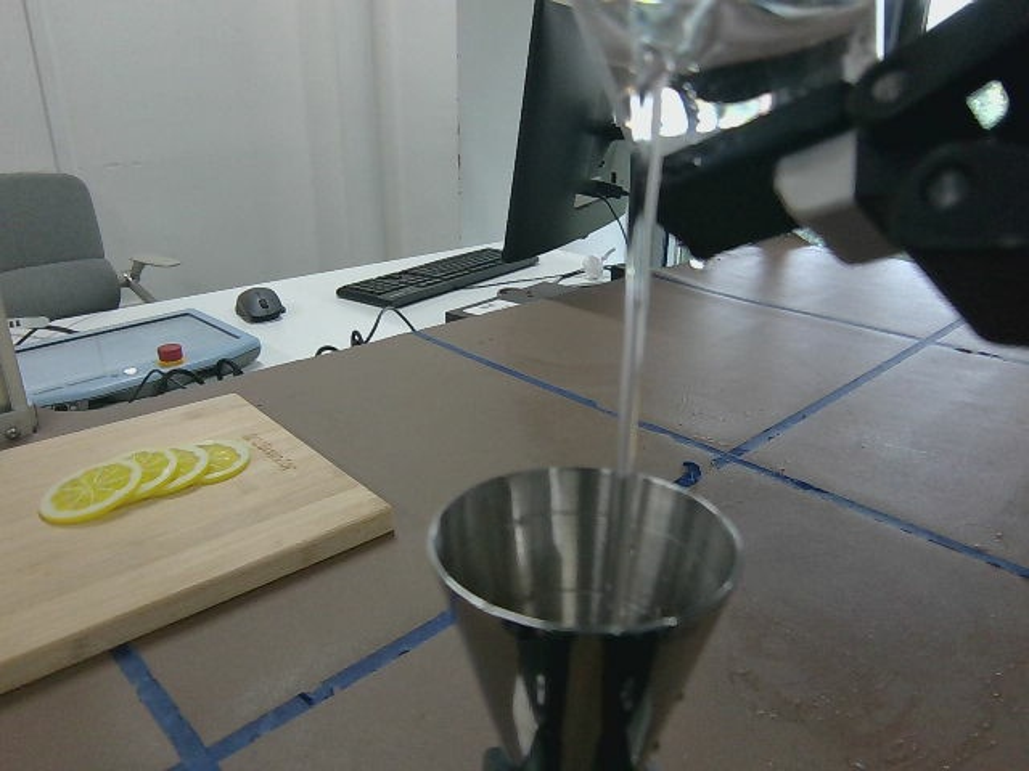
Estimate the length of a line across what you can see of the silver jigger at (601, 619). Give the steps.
Actual span: about 5.6 cm
Edges: (457, 619), (714, 619)
Apparent span = 714 - 457 = 257 px
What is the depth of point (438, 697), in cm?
33.7
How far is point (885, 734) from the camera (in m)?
0.32
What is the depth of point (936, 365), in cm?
74.9
